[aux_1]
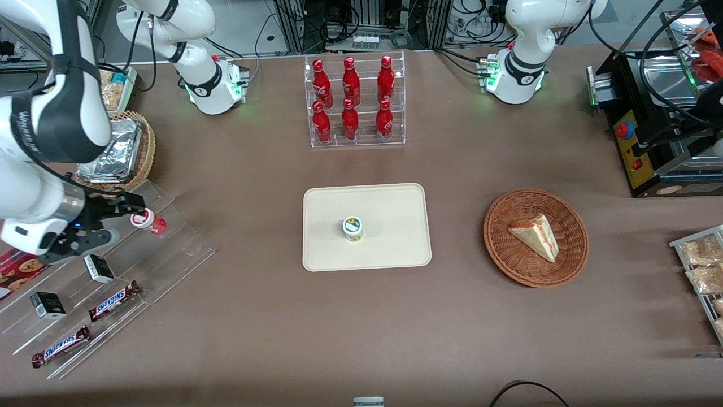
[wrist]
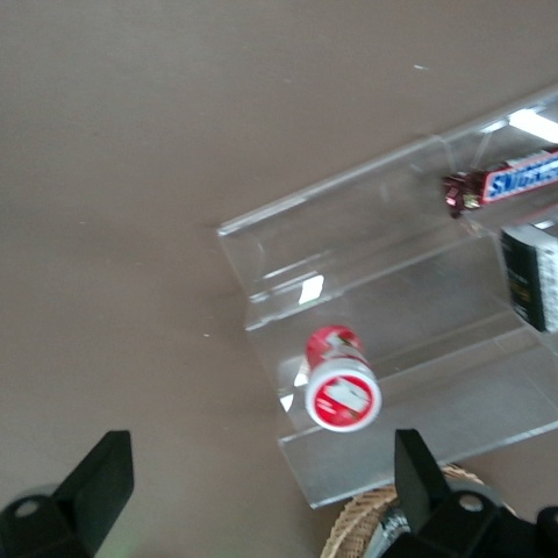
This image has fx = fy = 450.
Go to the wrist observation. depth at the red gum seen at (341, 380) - 32.4 centimeters.
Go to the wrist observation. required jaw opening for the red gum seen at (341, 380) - 5.0 centimeters.
